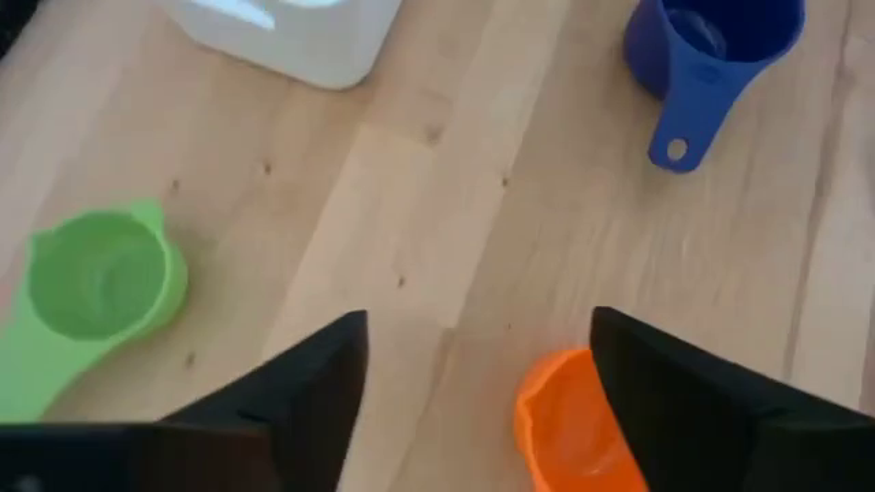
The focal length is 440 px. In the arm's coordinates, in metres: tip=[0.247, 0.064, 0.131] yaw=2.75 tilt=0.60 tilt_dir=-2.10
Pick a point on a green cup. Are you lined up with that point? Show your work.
Green cup: pixel (95, 279)
Going straight down, the gripper lands at: (438, 345)
Offset right in the picture ≈ -0.171 m
Offset up in the picture ≈ 0.030 m
Picture right, in the arm's axes = (cos(yaw), sin(yaw)) = (cos(2.75), sin(2.75)) = (-0.924, 0.382)
Picture up, in the arm's axes = (-sin(yaw), cos(yaw)) = (-0.382, -0.924)
Move = offset right × picture right + offset up × picture up = -0.171 × (-0.924, 0.382) + 0.030 × (-0.382, -0.924) = (0.147, -0.093) m
Goal = tip + move = (0.247, 0.064) + (0.147, -0.093) = (0.394, -0.029) m
Distance to move = √(0.147² + (-0.093)²) = 0.174 m
Lined up (within 0.02 m)? 0.174 ≥ 0.02, so no
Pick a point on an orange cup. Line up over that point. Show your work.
Orange cup: pixel (574, 424)
Going straight down, the gripper lands at: (438, 345)
Offset right in the picture ≈ 0.072 m
Offset up in the picture ≈ -0.042 m
Picture right, in the arm's axes = (cos(yaw), sin(yaw)) = (cos(2.75), sin(2.75)) = (-0.924, 0.382)
Picture up, in the arm's axes = (-sin(yaw), cos(yaw)) = (-0.382, -0.924)
Move = offset right × picture right + offset up × picture up = 0.072 × (-0.924, 0.382) + (-0.042) × (-0.382, -0.924) = (-0.050, 0.066) m
Goal = tip + move = (0.247, 0.064) + (-0.050, 0.066) = (0.197, 0.130) m
Distance to move = √((-0.050)² + 0.066²) = 0.083 m
Lined up to begin with (within 0.02 m)? 0.083 ≥ 0.02, so no
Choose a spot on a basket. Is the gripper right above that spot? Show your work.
Basket: pixel (286, 33)
Going straight down, the gripper lands at: (438, 345)
Offset right in the picture ≈ -0.078 m
Offset up in the picture ≈ 0.145 m
Picture right, in the arm's axes = (cos(yaw), sin(yaw)) = (cos(2.75), sin(2.75)) = (-0.924, 0.382)
Picture up, in the arm's axes = (-sin(yaw), cos(yaw)) = (-0.382, -0.924)
Move = offset right × picture right + offset up × picture up = -0.078 × (-0.924, 0.382) + 0.145 × (-0.382, -0.924) = (0.017, -0.164) m
Goal = tip + move = (0.247, 0.064) + (0.017, -0.164) = (0.264, -0.100) m
Distance to move = √(0.017² + (-0.164)²) = 0.165 m
Lined up (within 0.02 m)? 0.165 ≥ 0.02, so no
